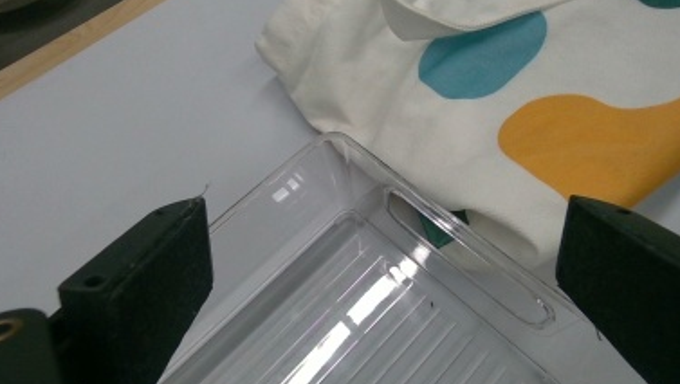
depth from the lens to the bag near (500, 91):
20 centimetres
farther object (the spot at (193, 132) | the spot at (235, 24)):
the spot at (235, 24)
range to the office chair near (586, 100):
can't see any office chair
